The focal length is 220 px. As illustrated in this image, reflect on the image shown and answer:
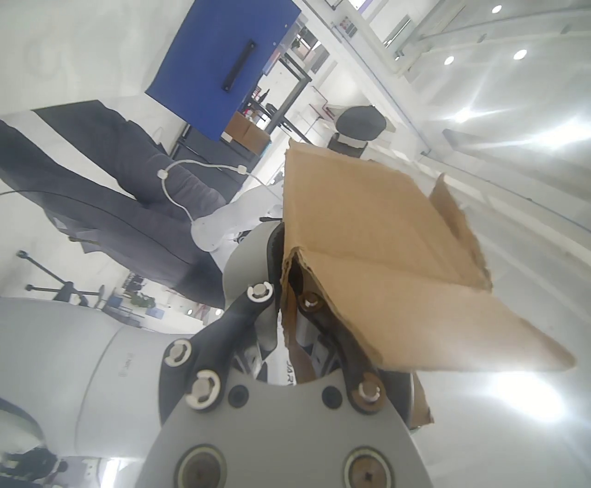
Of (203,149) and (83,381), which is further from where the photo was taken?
(203,149)

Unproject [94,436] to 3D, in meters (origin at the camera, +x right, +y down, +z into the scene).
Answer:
(-0.291, 0.291, 0.300)

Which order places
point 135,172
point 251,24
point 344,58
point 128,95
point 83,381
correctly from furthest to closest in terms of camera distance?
point 344,58 → point 135,172 → point 251,24 → point 128,95 → point 83,381

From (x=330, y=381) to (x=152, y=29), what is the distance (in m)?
0.59

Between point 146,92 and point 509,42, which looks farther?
point 509,42

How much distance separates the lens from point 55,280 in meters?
2.12

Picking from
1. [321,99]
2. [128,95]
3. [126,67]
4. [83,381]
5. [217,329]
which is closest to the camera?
[217,329]

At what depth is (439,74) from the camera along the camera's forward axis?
5.39 meters

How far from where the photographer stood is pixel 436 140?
598.1 centimetres

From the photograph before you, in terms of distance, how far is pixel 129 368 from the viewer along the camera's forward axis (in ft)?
1.14

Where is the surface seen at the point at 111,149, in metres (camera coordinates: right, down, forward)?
(-0.605, -0.327, 0.731)

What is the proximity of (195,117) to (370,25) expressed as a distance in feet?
24.72

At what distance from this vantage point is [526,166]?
3782 millimetres

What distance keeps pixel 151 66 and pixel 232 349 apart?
2.079 ft

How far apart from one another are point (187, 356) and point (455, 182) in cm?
678.6

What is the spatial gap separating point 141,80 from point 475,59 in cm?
707.7

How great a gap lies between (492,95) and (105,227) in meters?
6.78

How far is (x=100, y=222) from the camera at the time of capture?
69.4 cm

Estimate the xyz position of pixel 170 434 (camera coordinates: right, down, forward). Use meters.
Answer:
(-0.031, 0.050, 0.055)

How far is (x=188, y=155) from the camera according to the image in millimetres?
4562

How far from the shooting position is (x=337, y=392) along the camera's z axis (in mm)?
64

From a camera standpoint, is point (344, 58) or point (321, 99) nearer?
point (344, 58)

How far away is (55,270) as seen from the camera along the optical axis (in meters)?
2.15
